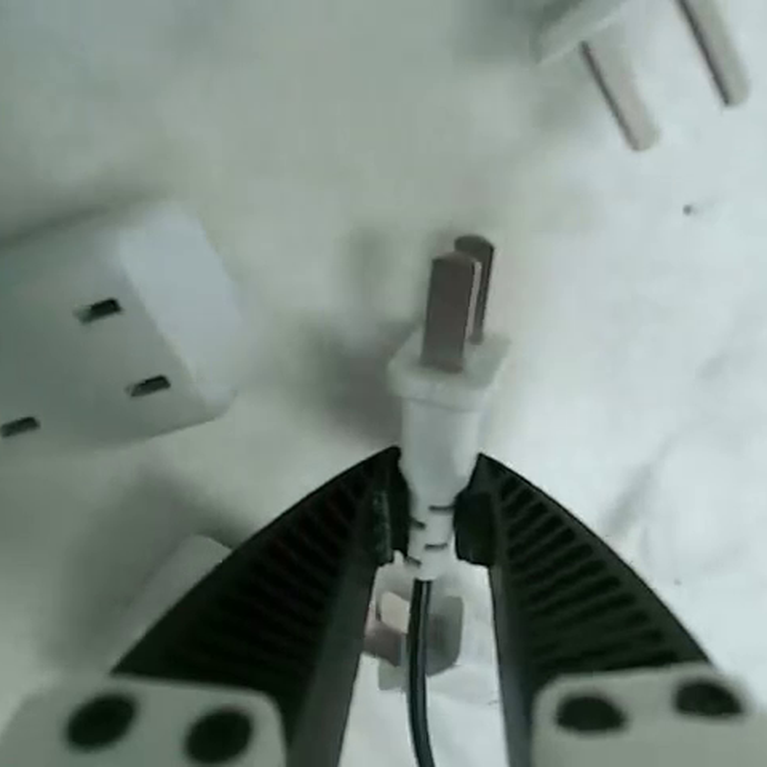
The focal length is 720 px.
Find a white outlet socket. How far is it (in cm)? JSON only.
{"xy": [90, 334], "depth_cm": 12.0}
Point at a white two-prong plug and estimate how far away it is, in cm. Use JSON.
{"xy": [449, 373], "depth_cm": 11.1}
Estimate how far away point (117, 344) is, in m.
0.120
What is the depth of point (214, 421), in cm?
13.7
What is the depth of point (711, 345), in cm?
12.2
